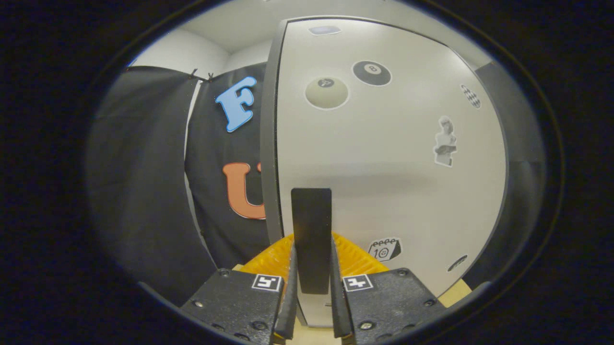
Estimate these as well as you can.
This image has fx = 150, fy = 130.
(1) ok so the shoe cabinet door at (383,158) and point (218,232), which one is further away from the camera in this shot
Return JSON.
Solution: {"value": "point (218,232)"}
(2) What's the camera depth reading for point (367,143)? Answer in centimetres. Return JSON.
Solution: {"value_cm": 15.8}
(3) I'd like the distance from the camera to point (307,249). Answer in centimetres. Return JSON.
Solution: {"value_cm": 12.7}
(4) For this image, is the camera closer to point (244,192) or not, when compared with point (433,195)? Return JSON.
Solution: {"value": false}
